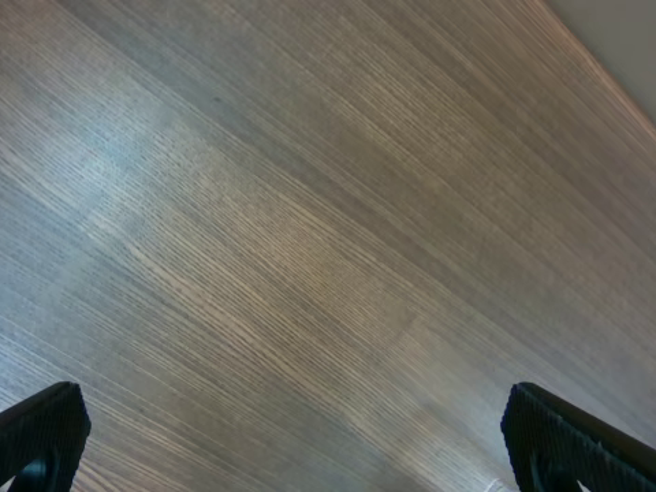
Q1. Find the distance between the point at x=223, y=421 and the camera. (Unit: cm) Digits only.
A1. 30.8

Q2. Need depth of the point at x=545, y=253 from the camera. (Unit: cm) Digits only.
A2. 39.0

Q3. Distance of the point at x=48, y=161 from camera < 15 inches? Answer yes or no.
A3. yes

